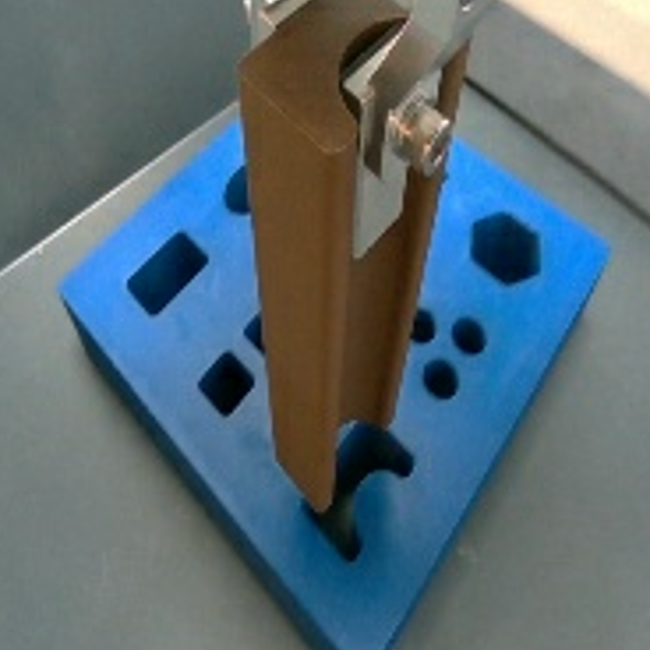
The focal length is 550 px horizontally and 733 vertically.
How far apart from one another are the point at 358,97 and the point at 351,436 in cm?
17.9

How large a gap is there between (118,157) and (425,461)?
0.948 feet

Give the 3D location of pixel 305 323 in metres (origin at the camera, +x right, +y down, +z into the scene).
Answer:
(-0.005, 0.000, 0.151)

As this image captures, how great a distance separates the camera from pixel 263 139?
120mm

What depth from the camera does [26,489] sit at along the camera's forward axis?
0.31 m

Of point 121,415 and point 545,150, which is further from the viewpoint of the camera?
point 545,150

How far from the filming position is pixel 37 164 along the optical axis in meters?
0.37

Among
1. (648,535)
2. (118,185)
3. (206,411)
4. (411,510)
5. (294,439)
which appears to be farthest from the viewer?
(118,185)

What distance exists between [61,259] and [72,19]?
124 mm

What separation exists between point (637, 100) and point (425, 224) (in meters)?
0.31

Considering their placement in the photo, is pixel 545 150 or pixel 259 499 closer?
pixel 259 499

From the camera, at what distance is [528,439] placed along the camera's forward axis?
1.060 feet

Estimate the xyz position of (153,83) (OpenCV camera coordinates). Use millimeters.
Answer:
(-130, -138, 408)

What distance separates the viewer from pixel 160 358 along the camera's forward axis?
0.29 m

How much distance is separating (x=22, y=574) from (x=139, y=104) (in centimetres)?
25.4

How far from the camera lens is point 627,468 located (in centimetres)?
31.5

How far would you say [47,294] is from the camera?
0.37 m

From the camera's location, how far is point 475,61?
45.4cm

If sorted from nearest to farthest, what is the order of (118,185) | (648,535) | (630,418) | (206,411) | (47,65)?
(206,411) < (648,535) < (630,418) < (47,65) < (118,185)

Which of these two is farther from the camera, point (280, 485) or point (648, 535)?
point (648, 535)

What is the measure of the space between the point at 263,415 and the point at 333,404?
0.11 m

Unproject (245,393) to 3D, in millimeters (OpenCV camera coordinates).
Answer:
(-45, 29, 309)

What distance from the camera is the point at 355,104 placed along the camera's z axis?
4.45 inches
